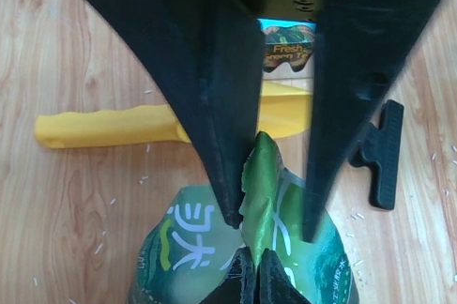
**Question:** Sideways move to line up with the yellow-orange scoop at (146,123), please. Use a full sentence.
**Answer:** Measured sideways from the fingers, the position of the yellow-orange scoop at (146,123) is 0.087 m left.

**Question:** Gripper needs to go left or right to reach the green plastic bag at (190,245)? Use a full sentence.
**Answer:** To grasp the green plastic bag at (190,245), the jaws have to slide left.

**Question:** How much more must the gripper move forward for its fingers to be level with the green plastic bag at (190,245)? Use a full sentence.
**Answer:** The forward distance from the fingertips along the gripper's pointing direction to the green plastic bag at (190,245) is 0.023 m.

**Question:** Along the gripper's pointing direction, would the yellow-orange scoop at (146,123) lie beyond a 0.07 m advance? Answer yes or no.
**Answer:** Yes

